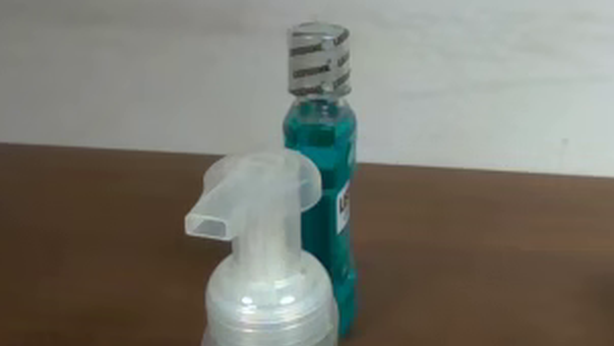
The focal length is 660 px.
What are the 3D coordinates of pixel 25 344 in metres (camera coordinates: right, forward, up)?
(-0.160, 0.395, -0.100)

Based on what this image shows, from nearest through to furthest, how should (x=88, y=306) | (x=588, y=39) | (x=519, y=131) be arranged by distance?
(x=88, y=306)
(x=588, y=39)
(x=519, y=131)

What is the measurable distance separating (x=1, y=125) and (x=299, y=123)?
0.46 metres

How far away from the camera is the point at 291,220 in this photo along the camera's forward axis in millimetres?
200

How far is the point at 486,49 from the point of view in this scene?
22.93 inches

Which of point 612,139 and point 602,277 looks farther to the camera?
point 612,139

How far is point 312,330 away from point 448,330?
21.2cm

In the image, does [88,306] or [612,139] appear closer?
[88,306]

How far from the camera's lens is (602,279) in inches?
17.19

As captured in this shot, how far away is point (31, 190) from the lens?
59.0 cm

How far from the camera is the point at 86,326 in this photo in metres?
0.41

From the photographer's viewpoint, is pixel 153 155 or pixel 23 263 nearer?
pixel 23 263

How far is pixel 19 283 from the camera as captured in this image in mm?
456

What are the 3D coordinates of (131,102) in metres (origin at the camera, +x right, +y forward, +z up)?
(-0.163, 0.665, 0.064)

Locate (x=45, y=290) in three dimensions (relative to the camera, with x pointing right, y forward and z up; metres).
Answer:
(-0.168, 0.449, -0.077)

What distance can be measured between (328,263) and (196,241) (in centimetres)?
17.2

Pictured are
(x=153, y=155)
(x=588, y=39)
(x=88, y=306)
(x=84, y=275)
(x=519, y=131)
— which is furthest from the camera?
(x=153, y=155)

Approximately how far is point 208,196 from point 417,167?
1.498 feet

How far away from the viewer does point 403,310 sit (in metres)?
0.41

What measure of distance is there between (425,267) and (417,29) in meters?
0.23

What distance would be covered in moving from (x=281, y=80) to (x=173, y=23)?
0.346ft

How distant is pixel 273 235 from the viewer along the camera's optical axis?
7.74 inches

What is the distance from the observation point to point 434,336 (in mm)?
386
